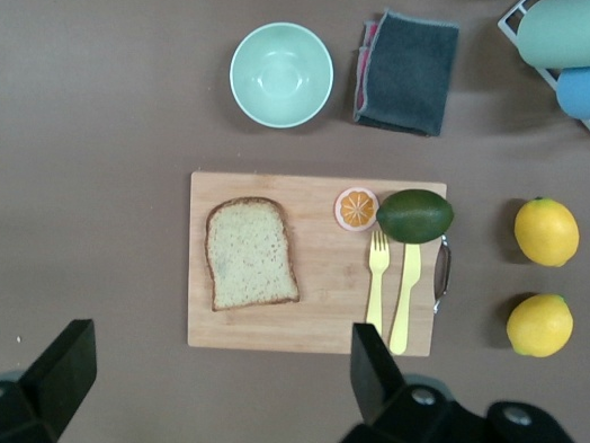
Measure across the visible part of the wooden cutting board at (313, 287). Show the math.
Real span ~ 24.0 cm
Opposite edges: (311, 352), (318, 177)
Span in the image = sqrt((318 - 311)**2 + (352 - 177)**2) = 175 px
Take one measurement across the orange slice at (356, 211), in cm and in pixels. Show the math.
Real span ~ 5.6 cm
Opposite edges: (356, 187), (356, 230)
Span in the image = 230 - 187 = 43 px
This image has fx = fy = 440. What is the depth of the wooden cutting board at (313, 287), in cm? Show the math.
Depth = focal length * real span / span in the image = 440 * 24.0 / 175 = 60.3 cm
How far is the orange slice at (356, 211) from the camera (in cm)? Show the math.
Depth = focal length * real span / span in the image = 440 * 5.6 / 43 = 57.3 cm
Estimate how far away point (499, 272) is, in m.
0.581
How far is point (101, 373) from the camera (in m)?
0.609
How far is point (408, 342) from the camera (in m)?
0.582
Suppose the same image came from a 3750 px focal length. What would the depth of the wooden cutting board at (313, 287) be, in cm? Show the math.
Depth = focal length * real span / span in the image = 3750 * 24.0 / 175 = 514.3 cm
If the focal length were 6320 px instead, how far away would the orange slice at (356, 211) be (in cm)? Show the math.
Depth = focal length * real span / span in the image = 6320 * 5.6 / 43 = 823.1 cm
